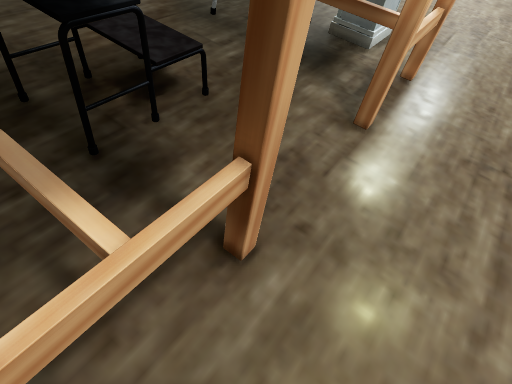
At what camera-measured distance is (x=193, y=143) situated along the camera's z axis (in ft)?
3.281

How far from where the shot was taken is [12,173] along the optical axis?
0.487 metres

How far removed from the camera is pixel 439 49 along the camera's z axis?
179.7 centimetres

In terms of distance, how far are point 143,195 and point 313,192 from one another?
18.41 inches

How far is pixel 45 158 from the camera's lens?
0.878 meters

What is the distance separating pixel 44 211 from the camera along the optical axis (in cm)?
76.8

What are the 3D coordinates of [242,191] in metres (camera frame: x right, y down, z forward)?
(-0.023, -0.001, 0.558)

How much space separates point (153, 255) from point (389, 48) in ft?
3.054

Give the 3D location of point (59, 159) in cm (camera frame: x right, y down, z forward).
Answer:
(-53.8, -8.9, 88.3)

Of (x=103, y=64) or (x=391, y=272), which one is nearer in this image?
(x=391, y=272)

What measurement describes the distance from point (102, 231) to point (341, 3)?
125.6 cm

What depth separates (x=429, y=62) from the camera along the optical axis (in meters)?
1.659

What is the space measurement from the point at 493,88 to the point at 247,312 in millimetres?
1642

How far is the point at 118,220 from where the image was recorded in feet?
2.555

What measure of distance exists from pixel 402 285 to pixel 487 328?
0.638 ft

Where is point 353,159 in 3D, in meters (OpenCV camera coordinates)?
(0.319, -0.106, 1.053)

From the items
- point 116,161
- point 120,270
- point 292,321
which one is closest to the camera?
point 120,270

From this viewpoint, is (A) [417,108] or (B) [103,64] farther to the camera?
(A) [417,108]

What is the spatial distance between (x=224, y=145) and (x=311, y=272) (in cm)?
48.1

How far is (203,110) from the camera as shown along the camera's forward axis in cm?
112.1

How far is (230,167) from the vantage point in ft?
1.690

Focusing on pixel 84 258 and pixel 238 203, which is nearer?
pixel 238 203

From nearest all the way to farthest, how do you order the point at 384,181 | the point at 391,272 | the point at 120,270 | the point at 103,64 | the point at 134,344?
1. the point at 120,270
2. the point at 134,344
3. the point at 391,272
4. the point at 384,181
5. the point at 103,64
